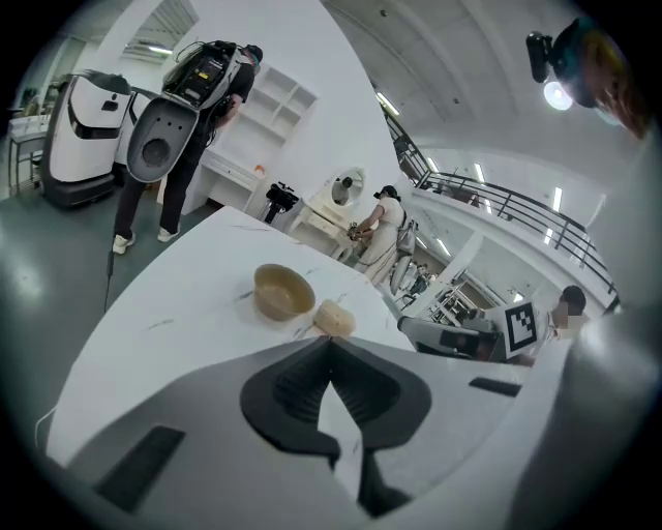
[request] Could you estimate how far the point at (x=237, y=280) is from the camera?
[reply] 26.5 centimeters
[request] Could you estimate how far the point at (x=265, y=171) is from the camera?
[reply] 173.7 centimeters
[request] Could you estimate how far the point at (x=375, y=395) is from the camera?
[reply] 6.7 centimeters
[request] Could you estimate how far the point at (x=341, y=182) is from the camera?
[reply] 217.0 centimeters
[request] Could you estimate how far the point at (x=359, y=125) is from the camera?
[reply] 173.6 centimeters
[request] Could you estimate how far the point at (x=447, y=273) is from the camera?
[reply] 272.2 centimeters
